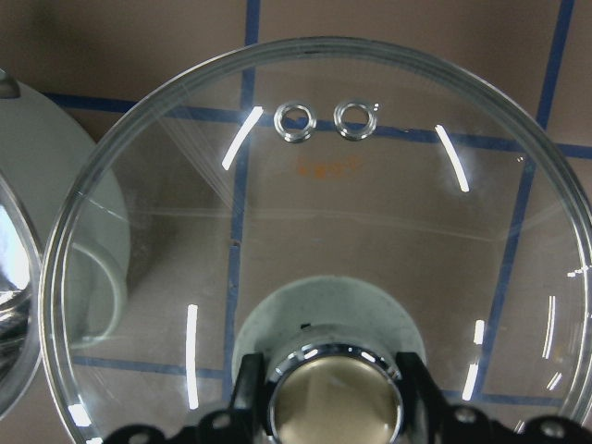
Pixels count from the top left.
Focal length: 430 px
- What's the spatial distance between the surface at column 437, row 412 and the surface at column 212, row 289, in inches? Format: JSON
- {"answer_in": 11.5}
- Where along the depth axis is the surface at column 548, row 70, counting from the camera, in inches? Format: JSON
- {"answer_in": 13.2}
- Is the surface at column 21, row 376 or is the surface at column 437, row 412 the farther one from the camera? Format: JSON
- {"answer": "surface at column 21, row 376"}
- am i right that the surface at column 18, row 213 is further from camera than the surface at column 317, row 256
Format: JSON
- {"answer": false}
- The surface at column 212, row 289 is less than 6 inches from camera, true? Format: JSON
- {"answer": false}
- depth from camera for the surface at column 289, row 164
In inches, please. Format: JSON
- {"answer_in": 14.1}
